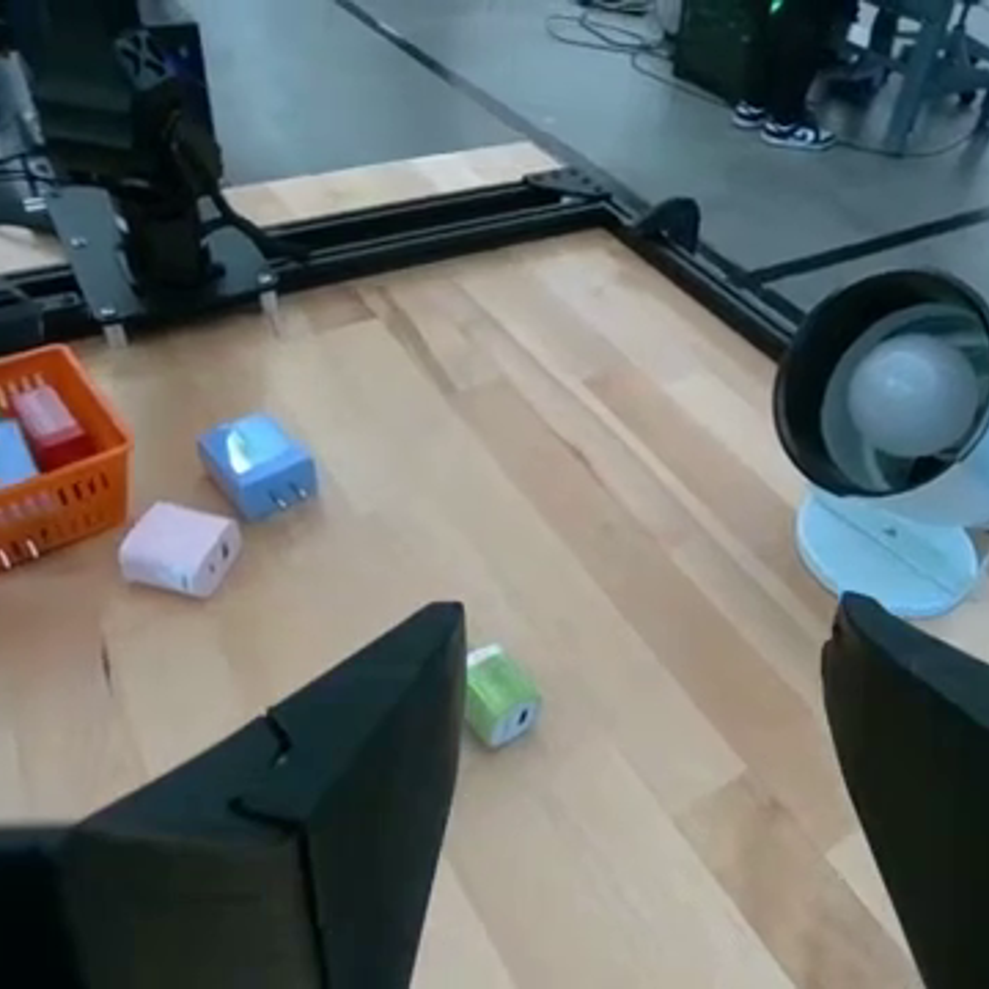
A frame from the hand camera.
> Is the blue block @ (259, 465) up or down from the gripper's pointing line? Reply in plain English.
In the gripper frame, the vertical direction toward the blue block @ (259, 465) is down.
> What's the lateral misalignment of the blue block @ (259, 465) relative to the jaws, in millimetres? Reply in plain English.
The arm's lateral step to align the jaws with the blue block @ (259, 465) is 184 millimeters left.
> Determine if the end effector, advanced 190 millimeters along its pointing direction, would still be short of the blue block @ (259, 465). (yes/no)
yes
